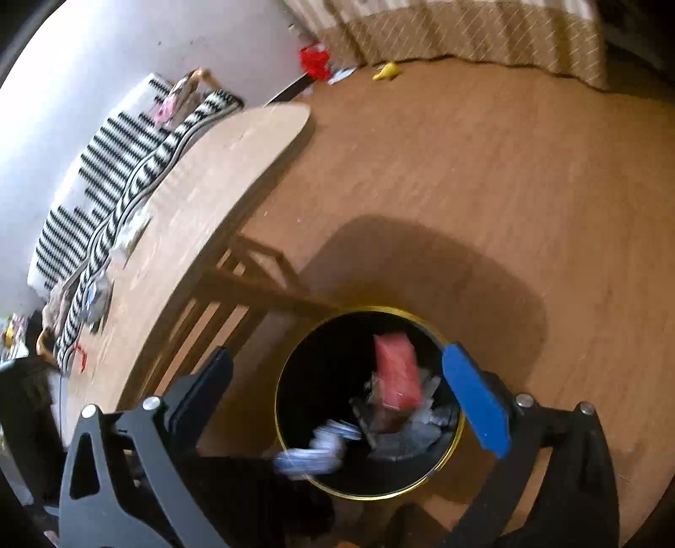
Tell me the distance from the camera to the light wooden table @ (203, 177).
32.3cm.
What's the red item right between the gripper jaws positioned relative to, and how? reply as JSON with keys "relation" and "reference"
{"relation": "in", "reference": "black trash bin with a gold rim"}
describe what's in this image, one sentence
A wrist-camera view of an open gripper above a gold-rimmed black bin with some trash in it, beside a light wooden table on a brown wood-look floor, with a striped black-and-white cloth and a patterned curtain in the background.
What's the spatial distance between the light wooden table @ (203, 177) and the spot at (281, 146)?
16.6cm.
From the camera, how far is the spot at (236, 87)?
141.5cm.
